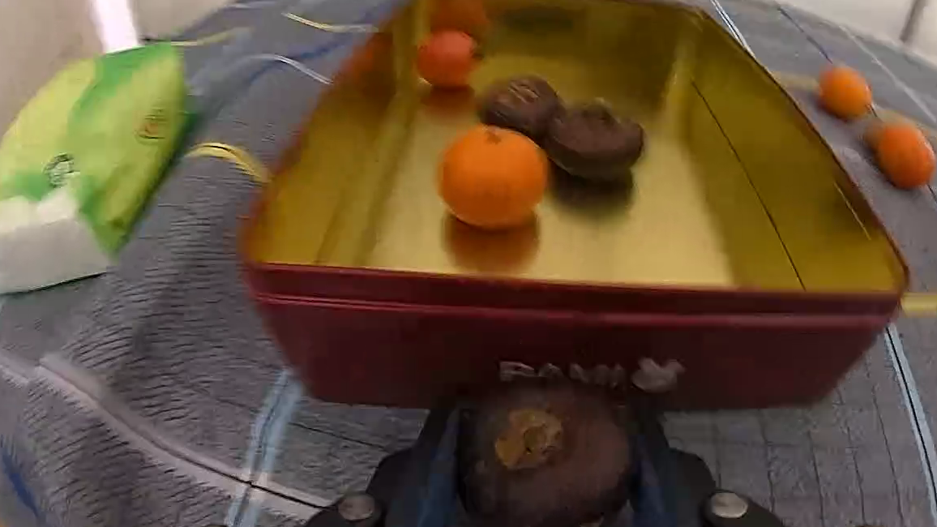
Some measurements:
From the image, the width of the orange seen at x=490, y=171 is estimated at 0.037m.
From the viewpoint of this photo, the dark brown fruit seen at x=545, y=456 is 0.091m away.
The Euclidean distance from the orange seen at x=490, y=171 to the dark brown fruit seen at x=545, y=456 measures 0.102m.
